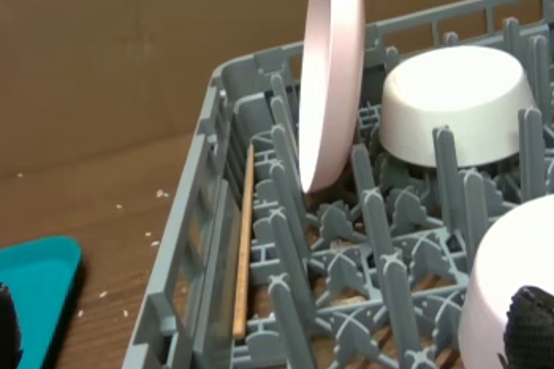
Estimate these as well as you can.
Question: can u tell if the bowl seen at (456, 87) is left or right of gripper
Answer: That's right.

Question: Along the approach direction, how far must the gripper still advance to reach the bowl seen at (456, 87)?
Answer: Approximately 26.6 centimeters.

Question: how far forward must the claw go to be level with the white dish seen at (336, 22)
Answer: Estimated 22.0 centimeters.

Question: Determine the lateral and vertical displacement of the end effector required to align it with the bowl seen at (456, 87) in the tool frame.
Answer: It's 13.6 centimeters to the right and 5.4 centimeters down.

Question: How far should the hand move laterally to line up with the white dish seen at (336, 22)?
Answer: That's 4.2 centimeters to the right.

